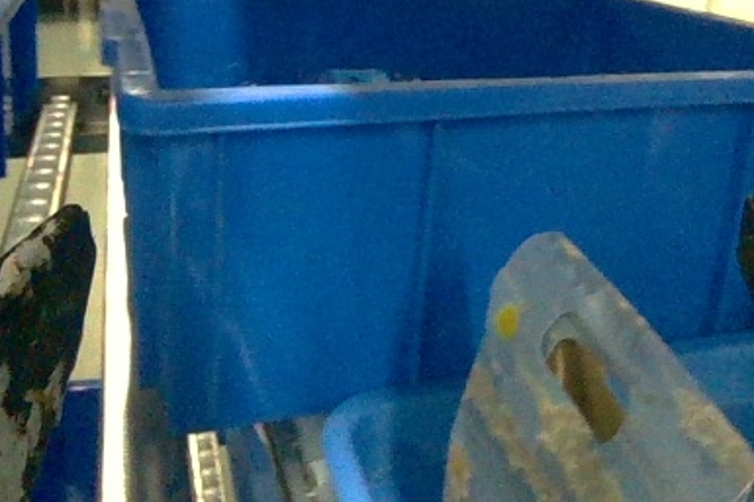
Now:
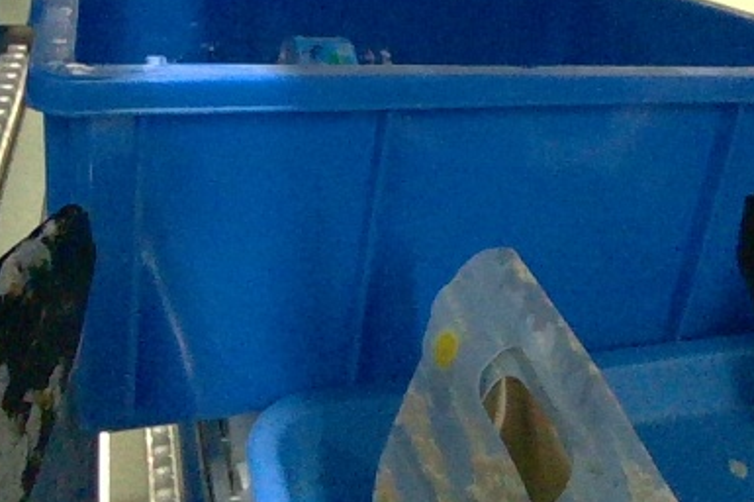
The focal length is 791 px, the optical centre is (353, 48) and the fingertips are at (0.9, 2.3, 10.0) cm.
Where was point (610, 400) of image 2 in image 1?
[658, 342]
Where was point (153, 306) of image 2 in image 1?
[232, 315]
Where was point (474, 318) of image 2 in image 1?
[531, 292]
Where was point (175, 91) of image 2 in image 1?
[250, 109]
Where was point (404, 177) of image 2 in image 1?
[454, 184]
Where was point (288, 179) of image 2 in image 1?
[351, 188]
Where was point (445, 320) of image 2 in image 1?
[505, 297]
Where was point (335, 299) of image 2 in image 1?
[396, 301]
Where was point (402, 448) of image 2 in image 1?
[471, 419]
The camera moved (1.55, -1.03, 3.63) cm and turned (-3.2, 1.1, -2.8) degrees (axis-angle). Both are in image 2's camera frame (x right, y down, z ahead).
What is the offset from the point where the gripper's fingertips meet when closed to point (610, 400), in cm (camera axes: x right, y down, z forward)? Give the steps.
In image 1: (658, 342)
Lens distortion: small
Corrected for the turn = (658, 342) rotated by (3.2, -1.1, 2.8) degrees = (622, 305)
Shift in y = 305 - 400 = -95 px
Pixels from centre = 305 - 48 = 257 px
Depth = (focal length · move down - pixels from centre · move ahead) / shift = (791 · (-1.03) - 257 · 3.63) / (-95) = (-814.73 - 932.91) / (-95) = -1747.64 / (-95) = 18.4 cm
Right of the camera = (x - centre x) · depth / focal length = (610 - 353) · 18.4 / 791 = 6.0 cm
Down from the camera = (y - centre y) · depth / focal length = (400 - 48) · 18.4 / 791 = 8.2 cm
From the fingertips = (right, down, depth) - fingertips = (6.0, 8.2, 18.4) - (0.9, 2.3, 10.0) = (5.1, 5.9, 8.4) cm
Is that point where the fingertips would close? no
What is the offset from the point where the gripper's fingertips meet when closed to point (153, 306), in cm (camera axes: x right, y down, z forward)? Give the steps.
In image 1: (232, 315)
Lens distortion: small
Corrected for the turn = (232, 315) rotated by (3.2, -1.1, 2.8) degrees = (207, 261)
Shift in x = 207 - 153 = 54 px
Pixels from centre = 207 - 353 = -146 px
Depth = (focal length · move right - pixels from centre · move ahead) / shift = (791 · 1.55 - (-146) · 3.63) / 54 = (1226.05 - (-529.98)) / 54 = 1756.03 / 54 = 32.5 cm
Right of the camera ≈ -8.3 cm
Down from the camera ≈ 10.8 cm
From the fingertips = (right, down, depth) - fingertips = (-8.3, 10.8, 32.5) - (0.9, 2.3, 10.0) = (-9.2, 8.5, 22.5) cm
Is that point where the fingertips would close? no
